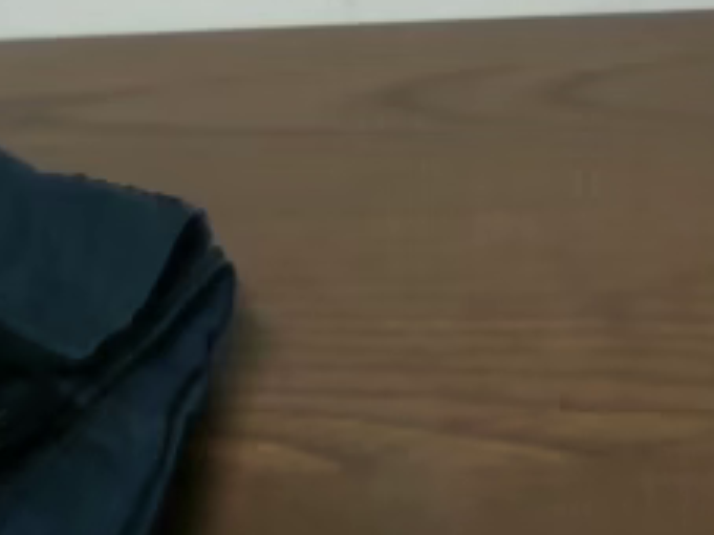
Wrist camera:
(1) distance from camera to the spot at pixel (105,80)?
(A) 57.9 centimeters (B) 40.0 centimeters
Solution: A
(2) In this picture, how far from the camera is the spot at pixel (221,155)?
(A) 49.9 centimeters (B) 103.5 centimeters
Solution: A
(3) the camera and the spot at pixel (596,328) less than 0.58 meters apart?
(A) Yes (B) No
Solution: A
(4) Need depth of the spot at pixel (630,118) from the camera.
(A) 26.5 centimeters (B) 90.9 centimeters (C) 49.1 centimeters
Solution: C
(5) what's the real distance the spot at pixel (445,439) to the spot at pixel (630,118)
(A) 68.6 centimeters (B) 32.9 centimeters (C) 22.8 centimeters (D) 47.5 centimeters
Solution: C
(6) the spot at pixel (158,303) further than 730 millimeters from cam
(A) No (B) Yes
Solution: A
